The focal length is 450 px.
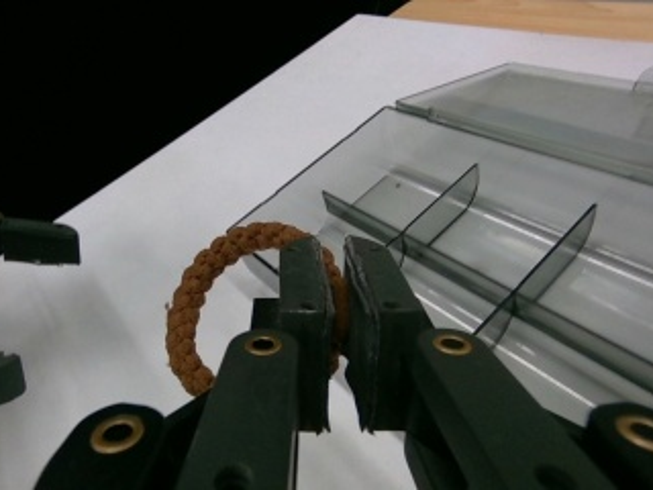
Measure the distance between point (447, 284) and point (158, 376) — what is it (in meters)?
0.155

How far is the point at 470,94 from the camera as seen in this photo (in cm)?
30.8

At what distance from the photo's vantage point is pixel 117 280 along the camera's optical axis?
29.0 centimetres

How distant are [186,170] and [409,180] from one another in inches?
7.45

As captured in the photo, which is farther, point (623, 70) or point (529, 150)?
point (623, 70)

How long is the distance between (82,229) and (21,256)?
0.393 ft

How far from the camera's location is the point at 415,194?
0.267 metres

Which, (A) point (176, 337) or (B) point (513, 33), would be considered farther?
(B) point (513, 33)

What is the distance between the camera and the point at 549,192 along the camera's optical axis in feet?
0.704

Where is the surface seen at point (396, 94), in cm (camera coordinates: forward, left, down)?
(35.1, -5.4, -11.7)

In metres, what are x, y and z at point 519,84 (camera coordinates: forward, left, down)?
(0.310, -0.129, -0.108)

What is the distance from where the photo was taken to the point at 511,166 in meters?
0.221

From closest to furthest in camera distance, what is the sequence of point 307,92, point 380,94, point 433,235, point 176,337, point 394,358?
point 394,358, point 176,337, point 433,235, point 380,94, point 307,92

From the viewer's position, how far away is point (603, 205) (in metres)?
0.197

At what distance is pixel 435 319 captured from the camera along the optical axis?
0.207 meters

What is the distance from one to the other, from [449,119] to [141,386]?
8.42 inches

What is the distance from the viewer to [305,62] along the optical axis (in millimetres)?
435
